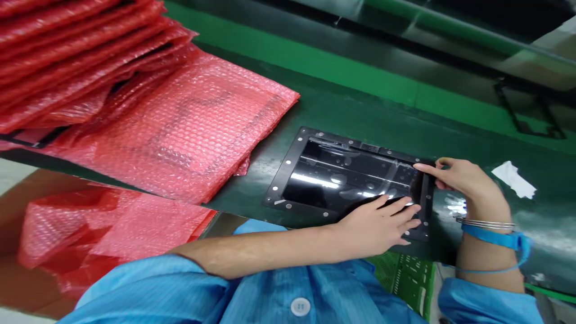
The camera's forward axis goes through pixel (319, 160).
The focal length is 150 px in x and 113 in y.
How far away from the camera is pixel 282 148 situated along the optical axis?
276mm

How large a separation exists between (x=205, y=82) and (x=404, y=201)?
0.420m

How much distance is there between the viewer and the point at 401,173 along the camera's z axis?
28.2cm

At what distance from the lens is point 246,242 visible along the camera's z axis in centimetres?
19.1

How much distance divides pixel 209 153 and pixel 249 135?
6.7 cm

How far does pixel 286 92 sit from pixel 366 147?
0.198 metres

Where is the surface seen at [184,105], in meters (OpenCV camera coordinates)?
(-0.214, -0.115, 0.236)

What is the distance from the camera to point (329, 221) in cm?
23.4

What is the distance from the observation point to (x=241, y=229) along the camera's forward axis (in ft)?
1.195

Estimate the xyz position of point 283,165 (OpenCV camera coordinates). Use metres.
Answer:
(-0.060, 0.011, 0.251)

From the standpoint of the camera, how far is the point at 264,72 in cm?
31.3

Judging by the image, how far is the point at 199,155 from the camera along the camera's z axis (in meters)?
0.216

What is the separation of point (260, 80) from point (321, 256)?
1.183 feet

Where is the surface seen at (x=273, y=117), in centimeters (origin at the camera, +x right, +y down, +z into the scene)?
(-7.8, -9.6, 25.1)

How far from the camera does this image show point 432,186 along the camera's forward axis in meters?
0.284

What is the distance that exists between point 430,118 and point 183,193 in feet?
1.659

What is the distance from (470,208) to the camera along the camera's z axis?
0.226 metres

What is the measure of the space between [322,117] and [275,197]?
0.726ft
